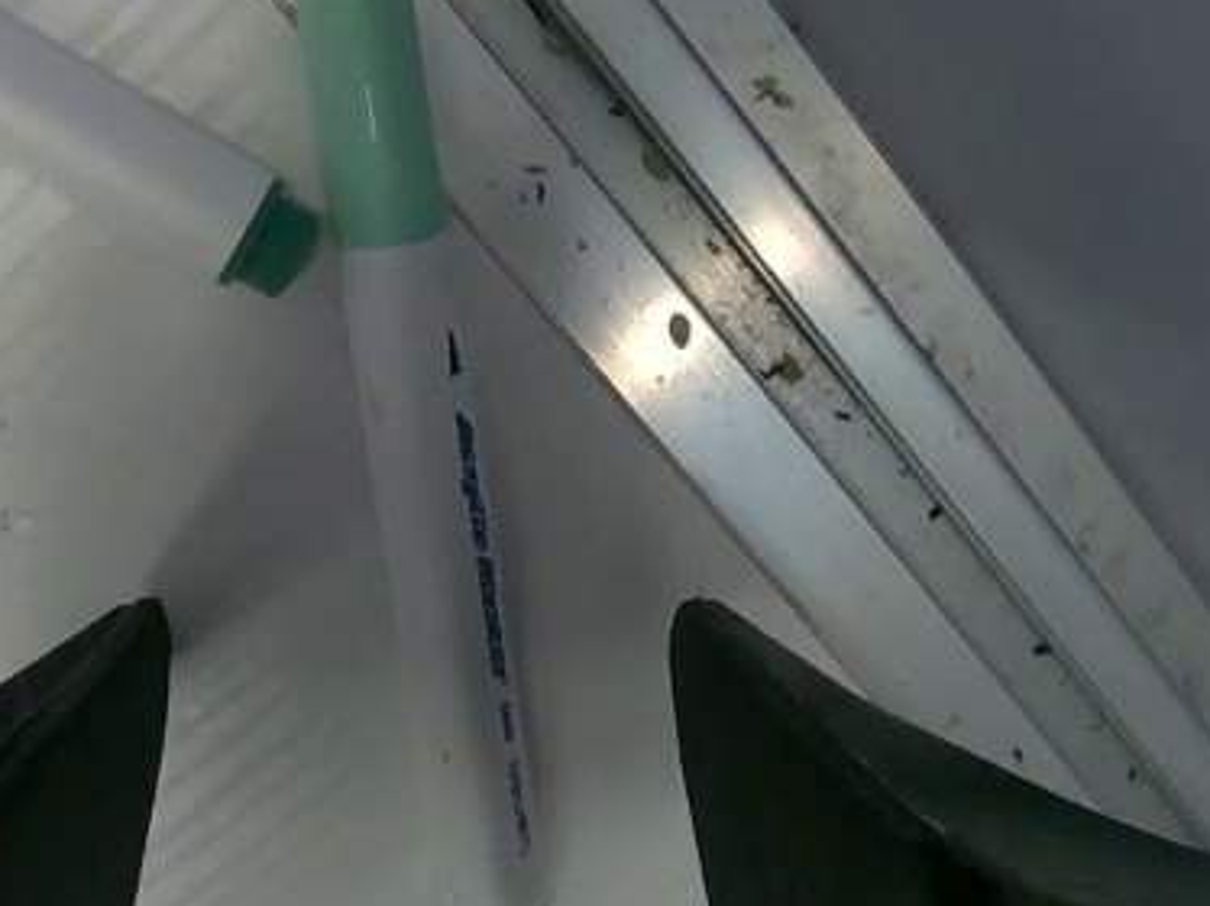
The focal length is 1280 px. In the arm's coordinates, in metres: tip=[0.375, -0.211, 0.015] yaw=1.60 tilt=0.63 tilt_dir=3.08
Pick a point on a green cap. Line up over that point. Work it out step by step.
Green cap: pixel (354, 4)
Where the gripper would land: (414, 573)
Error right in the image ≈ -0.007 m
Error up in the image ≈ 0.063 m
Image right, in the arm's axes = (cos(yaw), sin(yaw)) = (cos(1.60), sin(1.60)) = (-0.029, 1.000)
Image up, in the arm's axes = (-sin(yaw), cos(yaw)) = (-1.000, -0.029)
Move = error right · image right + error up · image up = -0.007 · (-0.029, 1.000) + 0.063 · (-1.000, -0.029) = (-0.063, -0.009) m
Target = tip + move = (0.375, -0.211) + (-0.063, -0.009) = (0.312, -0.220) m
Length of the move = √((-0.063)² + (-0.009)²) = 0.064 m
Lined up to begin with (within 0.02 m)? 0.064 ≥ 0.02, so no
